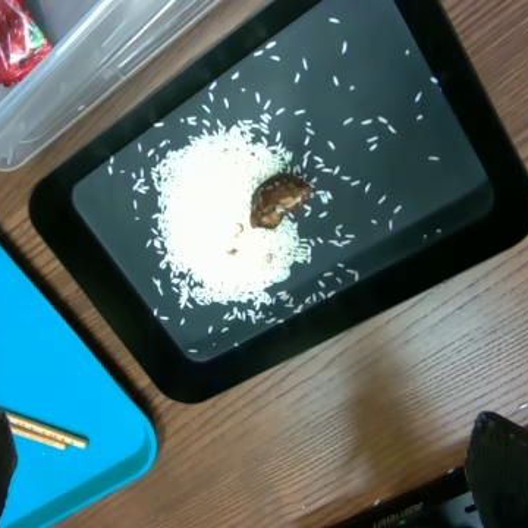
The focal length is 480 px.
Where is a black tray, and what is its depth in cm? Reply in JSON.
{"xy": [468, 203], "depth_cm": 30.4}
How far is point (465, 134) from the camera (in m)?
0.290
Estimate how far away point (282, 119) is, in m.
0.303
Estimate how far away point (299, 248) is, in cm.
32.9
